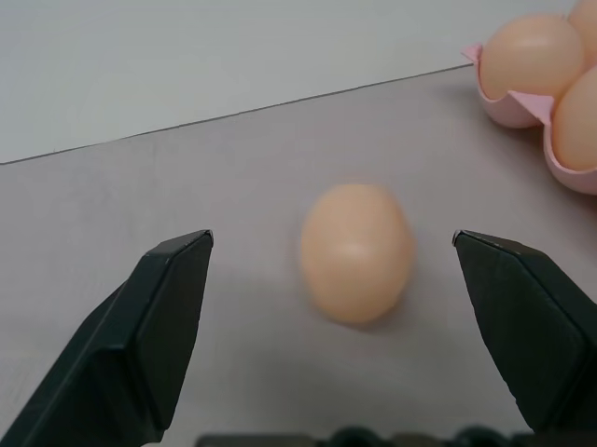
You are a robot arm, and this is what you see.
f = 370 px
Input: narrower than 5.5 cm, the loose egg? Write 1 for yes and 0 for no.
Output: 1
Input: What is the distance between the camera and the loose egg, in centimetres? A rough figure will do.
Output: about 12 cm
